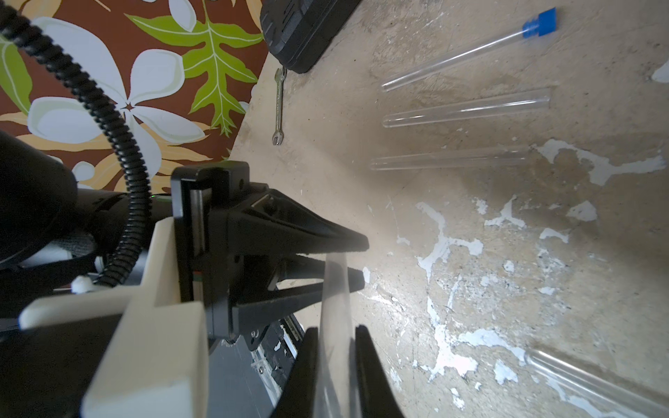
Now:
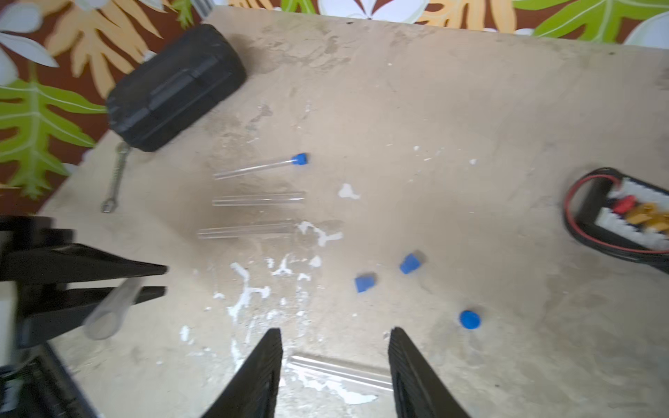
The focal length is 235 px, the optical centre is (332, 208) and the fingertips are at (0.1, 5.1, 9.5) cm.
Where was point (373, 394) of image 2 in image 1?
out of view
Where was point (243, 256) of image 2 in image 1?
[433, 194]
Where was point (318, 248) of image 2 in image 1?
[588, 187]
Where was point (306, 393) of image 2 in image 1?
[564, 409]
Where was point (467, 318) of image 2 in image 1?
out of view
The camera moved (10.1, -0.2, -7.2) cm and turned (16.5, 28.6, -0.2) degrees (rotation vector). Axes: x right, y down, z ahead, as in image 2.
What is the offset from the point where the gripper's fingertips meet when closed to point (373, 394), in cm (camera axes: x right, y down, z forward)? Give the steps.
Same point in image 1: out of view, so can't triangulate
Depth: about 23.4 cm
Right of the camera: about 4.1 cm
Down from the camera: about 17.4 cm
Offset = (right, down, depth) - fingertips = (4.1, 17.4, 23.4) - (0.1, 5.1, 9.5) = (4.0, 12.3, 13.9) cm
Would closing now pinch that exact spot? no
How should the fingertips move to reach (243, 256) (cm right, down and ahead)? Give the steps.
Same point in image 1: (433, 194)
Lens distortion: small
With the camera's turn undone = (433, 194) rotated by (-16.5, -28.6, 0.2) degrees = (310, 263)
Disparity in x = 310 - 243 = 67 px
Pixels from centre = 310 - 332 = -22 px
Depth = (focal length * move right - pixels from centre * move ahead) / disparity = (235 * 10.1 - (-22) * (-7.2)) / 67 = (2373.5 - 158.4) / 67 = 2215.1 / 67 = 33.1 cm
Right of the camera: about -12.6 cm
Down from the camera: about 6.3 cm
Offset = (right, down, depth) - fingertips = (-12.6, 6.3, 33.1) - (0.1, 5.1, 9.5) = (-12.7, 1.2, 23.6) cm
Would closing now pinch that exact spot? no
